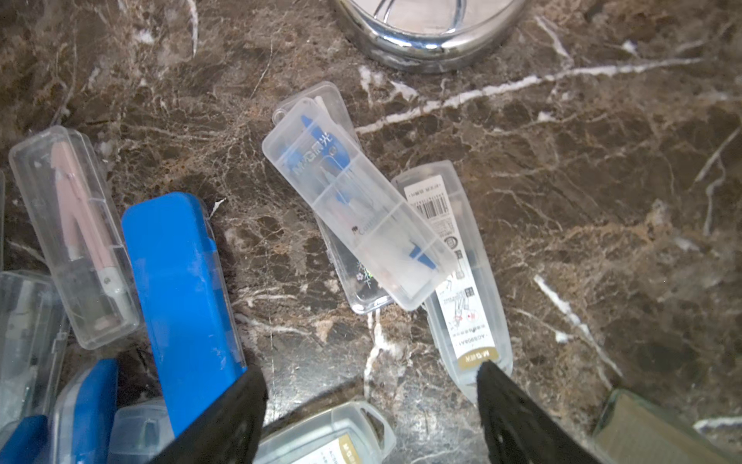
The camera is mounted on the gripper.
What translation, in cm, carries the fingertip point onto the blue compass? Express it along the camera axes: x right, y down, z forward.
=> -1.0, -6.6, 4.9
